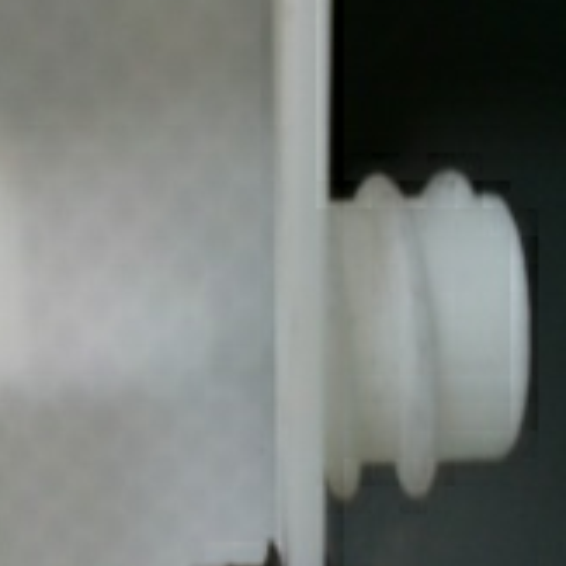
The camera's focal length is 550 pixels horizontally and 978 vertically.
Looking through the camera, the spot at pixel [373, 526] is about 118 mm away.
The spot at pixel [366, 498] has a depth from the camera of 117 mm.
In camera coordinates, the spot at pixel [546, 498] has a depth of 121 mm.
